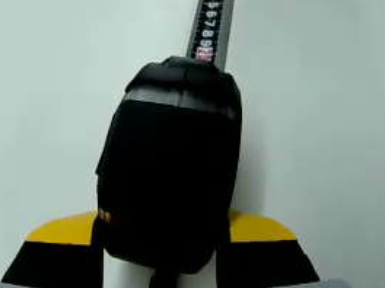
Give me the range from the camera to the case at (169,163).
=> 8.6 centimeters
Tell me if the surface at (19,209) is nearer to the camera than 10 centimeters. Reply YES or NO.
=> NO
how far away is the surface at (156,31) from the camera in this shot
=> 21.9 centimeters
How far does the camera sit from the surface at (32,222)?
=> 15.8 centimeters
For the surface at (241,199) and the surface at (270,53), whose distance to the camera is larger?
=> the surface at (270,53)
As seen in the photo, which lies farther from the camera: the surface at (5,40) or the surface at (0,222)?
=> the surface at (5,40)
